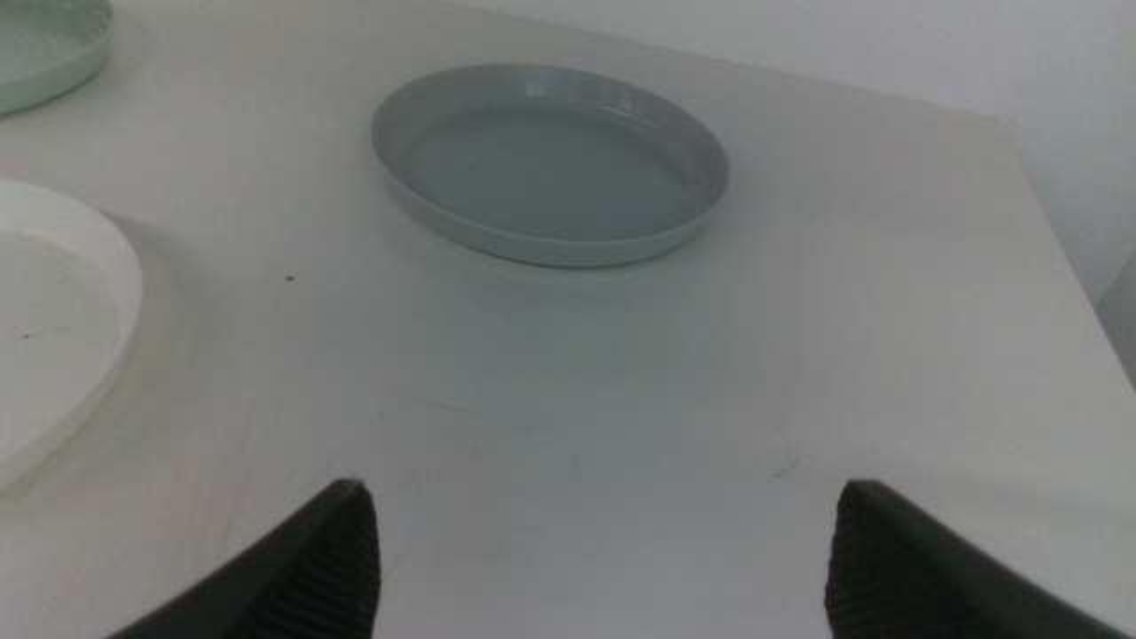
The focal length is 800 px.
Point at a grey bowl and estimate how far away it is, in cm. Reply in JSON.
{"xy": [551, 165], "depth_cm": 43.5}
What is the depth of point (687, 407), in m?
0.31
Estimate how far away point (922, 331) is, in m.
0.36
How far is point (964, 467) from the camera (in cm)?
29.9
